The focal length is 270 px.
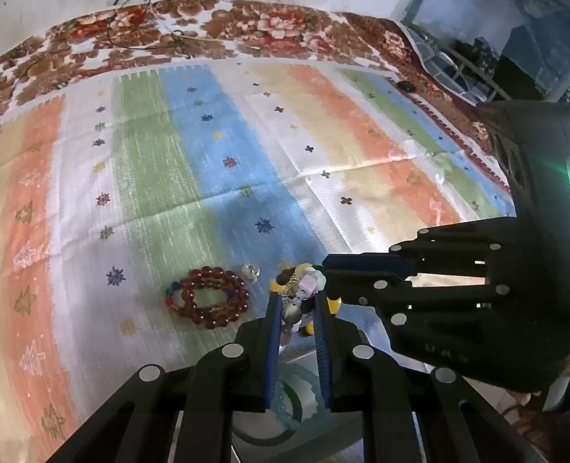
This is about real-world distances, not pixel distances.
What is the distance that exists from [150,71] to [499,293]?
67.7 cm

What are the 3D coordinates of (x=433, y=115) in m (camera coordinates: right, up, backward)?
(0.481, 0.381, -0.725)

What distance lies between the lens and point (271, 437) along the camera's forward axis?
0.203m

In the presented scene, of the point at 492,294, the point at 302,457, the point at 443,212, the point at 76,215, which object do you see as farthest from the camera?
the point at 443,212

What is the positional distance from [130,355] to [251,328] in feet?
0.666

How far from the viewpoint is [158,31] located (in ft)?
1.903

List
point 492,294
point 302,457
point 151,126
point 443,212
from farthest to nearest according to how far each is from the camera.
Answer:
point 443,212
point 151,126
point 302,457
point 492,294

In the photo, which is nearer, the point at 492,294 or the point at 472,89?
the point at 492,294

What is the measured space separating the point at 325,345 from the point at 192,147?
14.67 inches

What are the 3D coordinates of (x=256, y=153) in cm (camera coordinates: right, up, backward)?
(-4.4, 12.1, -40.3)

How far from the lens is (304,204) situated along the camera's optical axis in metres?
0.371

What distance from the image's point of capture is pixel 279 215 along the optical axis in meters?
0.351

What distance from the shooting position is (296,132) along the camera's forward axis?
0.459m

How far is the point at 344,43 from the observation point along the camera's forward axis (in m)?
0.845

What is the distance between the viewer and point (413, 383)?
0.065 metres

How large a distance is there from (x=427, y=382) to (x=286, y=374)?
210 mm

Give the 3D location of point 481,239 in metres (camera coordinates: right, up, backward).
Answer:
(0.118, -0.004, -0.131)

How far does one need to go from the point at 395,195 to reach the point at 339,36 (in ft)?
2.635

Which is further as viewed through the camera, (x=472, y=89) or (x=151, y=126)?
(x=472, y=89)

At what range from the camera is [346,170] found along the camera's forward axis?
43.9cm

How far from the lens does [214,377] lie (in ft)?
0.216

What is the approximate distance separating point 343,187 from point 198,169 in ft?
0.726

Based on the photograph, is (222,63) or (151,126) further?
(222,63)
